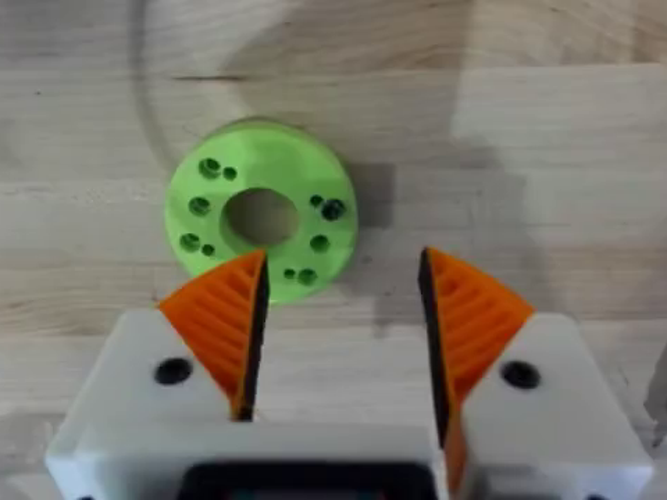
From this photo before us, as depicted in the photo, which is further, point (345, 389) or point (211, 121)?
point (345, 389)

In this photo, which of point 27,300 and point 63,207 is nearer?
point 63,207

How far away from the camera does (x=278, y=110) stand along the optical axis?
229 millimetres

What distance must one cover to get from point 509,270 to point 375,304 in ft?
0.239

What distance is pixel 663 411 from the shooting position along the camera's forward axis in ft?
1.040

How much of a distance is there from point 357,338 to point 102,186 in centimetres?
15.5

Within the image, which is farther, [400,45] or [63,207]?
[63,207]

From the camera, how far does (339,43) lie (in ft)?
0.711

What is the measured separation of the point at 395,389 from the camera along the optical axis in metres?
0.306

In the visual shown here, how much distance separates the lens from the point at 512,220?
25.6 cm

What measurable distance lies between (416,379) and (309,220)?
0.424 ft

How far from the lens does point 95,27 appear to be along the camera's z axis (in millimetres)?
212

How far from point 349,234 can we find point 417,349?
9.4 cm

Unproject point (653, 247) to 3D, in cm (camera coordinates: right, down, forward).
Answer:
(16.6, -0.1, 26.4)

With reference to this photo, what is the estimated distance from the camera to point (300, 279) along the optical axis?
0.249m

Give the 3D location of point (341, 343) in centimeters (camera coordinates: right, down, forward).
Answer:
(0.4, 5.3, 28.9)

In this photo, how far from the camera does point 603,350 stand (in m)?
0.295

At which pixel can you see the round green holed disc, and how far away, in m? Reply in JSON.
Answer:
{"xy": [263, 210], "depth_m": 0.250}
